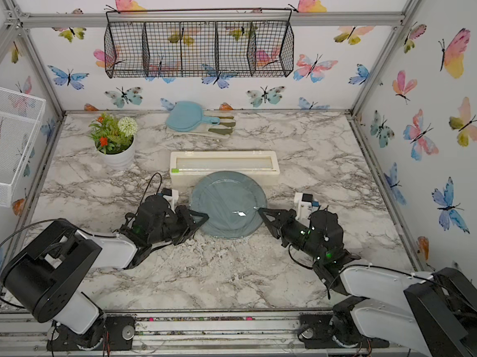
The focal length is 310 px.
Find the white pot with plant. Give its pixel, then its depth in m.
(114, 140), 0.949 m
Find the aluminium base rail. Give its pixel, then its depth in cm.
(186, 332), 76.7 cm
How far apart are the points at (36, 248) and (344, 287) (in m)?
0.588
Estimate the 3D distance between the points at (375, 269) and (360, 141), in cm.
71.4
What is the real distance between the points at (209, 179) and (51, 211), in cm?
50.1
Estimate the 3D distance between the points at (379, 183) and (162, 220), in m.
0.780
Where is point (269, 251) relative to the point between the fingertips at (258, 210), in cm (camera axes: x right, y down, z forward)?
3.7, 12.2, 2.7
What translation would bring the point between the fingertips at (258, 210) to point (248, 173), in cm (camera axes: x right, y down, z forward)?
-1.1, -9.2, 10.0
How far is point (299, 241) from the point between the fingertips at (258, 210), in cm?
14.4
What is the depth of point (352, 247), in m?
0.894
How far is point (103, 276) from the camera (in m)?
0.845
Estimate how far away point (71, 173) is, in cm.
106.1
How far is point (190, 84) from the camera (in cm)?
117.7
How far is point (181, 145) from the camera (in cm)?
113.4
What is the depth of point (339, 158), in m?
1.090
